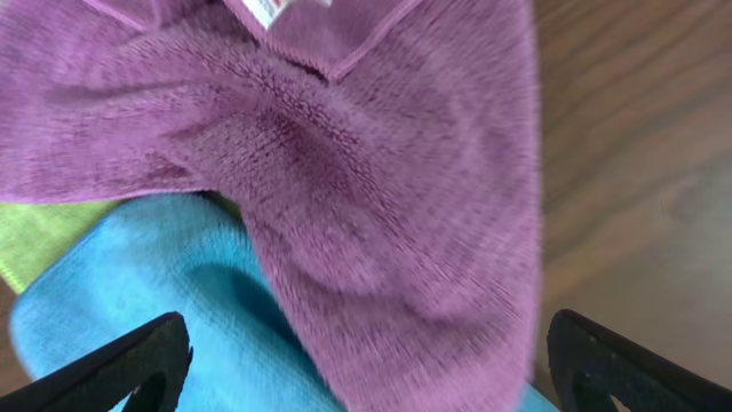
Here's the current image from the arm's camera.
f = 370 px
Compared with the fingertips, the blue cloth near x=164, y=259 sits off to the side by 7 cm left.
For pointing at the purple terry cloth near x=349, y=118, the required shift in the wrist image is up.
